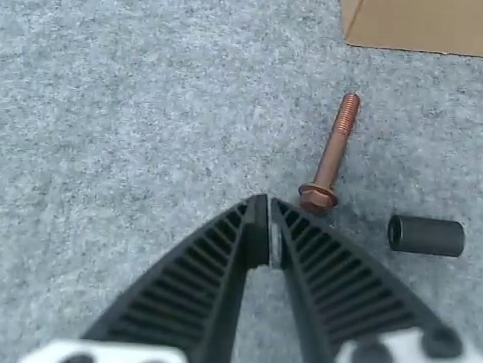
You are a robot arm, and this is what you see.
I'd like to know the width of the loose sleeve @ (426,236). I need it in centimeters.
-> 1.8 cm
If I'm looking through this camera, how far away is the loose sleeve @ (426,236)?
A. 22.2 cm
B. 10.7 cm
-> A
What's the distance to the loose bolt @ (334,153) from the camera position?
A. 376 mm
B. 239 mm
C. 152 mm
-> B
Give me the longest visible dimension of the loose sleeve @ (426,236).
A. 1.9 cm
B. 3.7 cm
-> B
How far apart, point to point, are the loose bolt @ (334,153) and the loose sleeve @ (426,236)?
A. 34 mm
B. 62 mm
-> B
